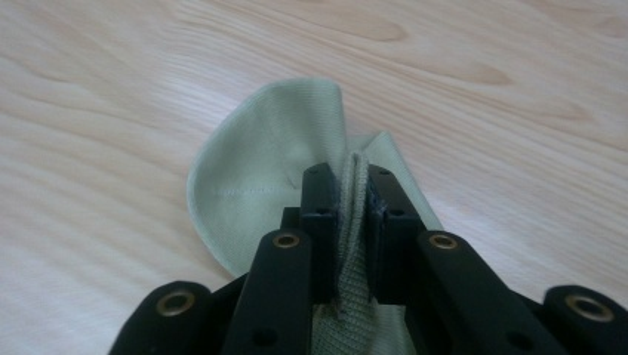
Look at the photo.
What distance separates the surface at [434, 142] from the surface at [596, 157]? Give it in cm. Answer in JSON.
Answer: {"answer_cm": 7.1}
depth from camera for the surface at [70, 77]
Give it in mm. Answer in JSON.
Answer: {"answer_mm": 126}
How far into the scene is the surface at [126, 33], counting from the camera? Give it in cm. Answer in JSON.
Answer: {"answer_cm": 13.6}
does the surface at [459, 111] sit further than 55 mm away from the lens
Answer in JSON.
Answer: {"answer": true}
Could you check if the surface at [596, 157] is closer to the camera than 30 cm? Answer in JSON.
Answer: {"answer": true}
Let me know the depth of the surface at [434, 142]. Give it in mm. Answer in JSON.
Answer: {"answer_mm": 130}
